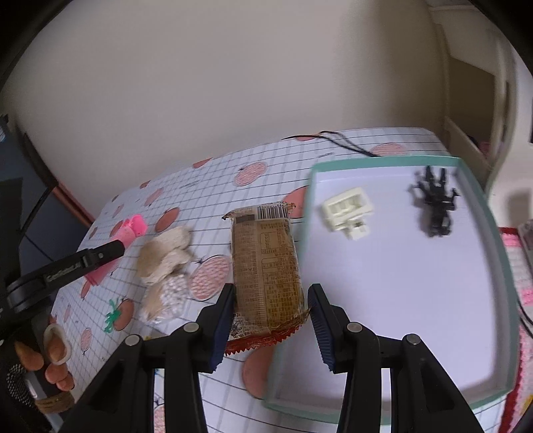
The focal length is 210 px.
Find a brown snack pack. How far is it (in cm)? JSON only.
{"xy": [266, 266], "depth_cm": 11.3}
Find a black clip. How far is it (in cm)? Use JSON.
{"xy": [435, 203], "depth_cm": 16.8}
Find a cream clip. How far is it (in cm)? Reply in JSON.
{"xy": [348, 213], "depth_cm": 20.5}
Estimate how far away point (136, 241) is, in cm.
40.2
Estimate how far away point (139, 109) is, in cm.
46.5
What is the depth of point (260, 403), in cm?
14.4
